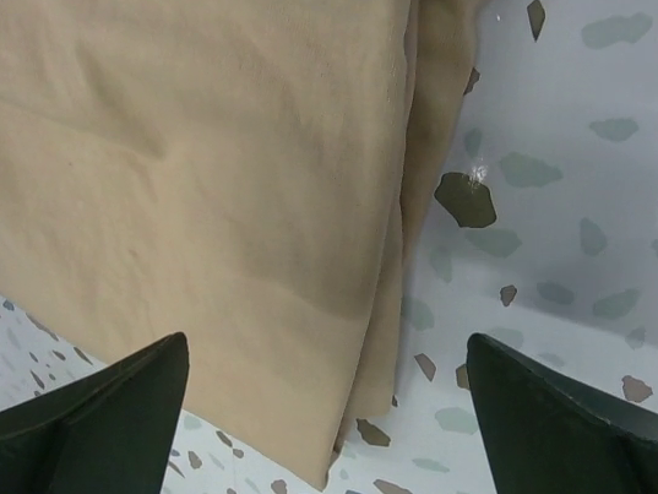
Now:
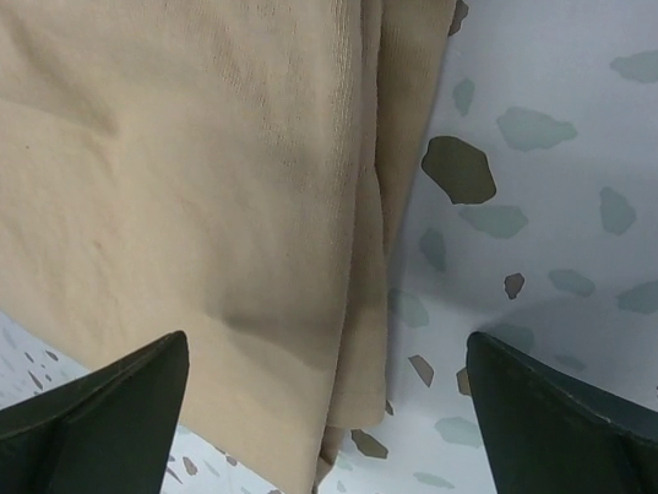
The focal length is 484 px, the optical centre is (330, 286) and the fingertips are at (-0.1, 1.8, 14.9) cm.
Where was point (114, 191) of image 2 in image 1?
[154, 206]
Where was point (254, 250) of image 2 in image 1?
[293, 262]
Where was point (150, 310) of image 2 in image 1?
[180, 312]
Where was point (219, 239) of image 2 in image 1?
[260, 253]
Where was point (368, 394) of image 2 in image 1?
[379, 387]
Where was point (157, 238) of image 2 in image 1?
[201, 250]
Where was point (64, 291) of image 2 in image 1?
[95, 294]
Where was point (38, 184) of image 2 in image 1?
[77, 196]
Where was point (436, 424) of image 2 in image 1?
[436, 414]
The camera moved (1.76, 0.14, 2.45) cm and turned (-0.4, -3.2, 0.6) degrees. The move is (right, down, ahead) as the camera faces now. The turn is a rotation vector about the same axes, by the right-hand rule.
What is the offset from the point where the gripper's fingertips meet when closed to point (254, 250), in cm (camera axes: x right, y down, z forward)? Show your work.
Same point in image 1: (293, 262)
Lens distortion: small
With the camera's turn undone = (293, 262) rotated by (0.4, 3.2, -0.6) degrees = (320, 259)
Disparity in x = 320 − 254 = 66 px
Pixels from centre = 320 − 330 = -10 px
Depth = (focal length × move right − pixels from centre × move ahead) ÷ disparity = (484 × 1.76 − (-10) × 2.45) ÷ 66 = (851.84 − (-24.5)) ÷ 66 = 876.34 ÷ 66 = 13.3 cm
Right of the camera = (x − centre x) × depth ÷ focal length = (254 − 330) × 13.3 ÷ 484 = -2.1 cm
Down from the camera = (y − centre y) × depth ÷ focal length = (250 − 286) × 13.3 ÷ 484 = -1.0 cm
Offset = (right, down, depth) − fingertips = (-2.1, -1.0, 13.3) − (-0.1, 1.8, 14.9) = (-2.0, -2.8, -1.6) cm
Would the fingertips close on that exact spot? no
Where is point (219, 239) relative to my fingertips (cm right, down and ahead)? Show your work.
Same point in image 1: (260, 253)
Lens distortion: small
With the camera's turn undone = (260, 253) rotated by (0.4, 3.2, -0.6) degrees = (287, 250)
Disparity in x = 287 − 219 = 68 px
Pixels from centre = 287 − 330 = -43 px
Depth = (focal length × move right − pixels from centre × move ahead) ÷ disparity = (484 × 1.76 − (-43) × 2.45) ÷ 68 = (851.84 − (-105.35)) ÷ 68 = 957.19 ÷ 68 = 14.1 cm
Right of the camera = (x − centre x) × depth ÷ focal length = (219 − 330) × 14.1 ÷ 484 = -3.2 cm
Down from the camera = (y − centre y) × depth ÷ focal length = (239 − 286) × 14.1 ÷ 484 = -1.4 cm
Offset = (right, down, depth) − fingertips = (-3.2, -1.4, 14.1) − (-0.1, 1.8, 14.9) = (-3.1, -3.2, -0.8) cm
Would the fingertips close on that exact spot? no
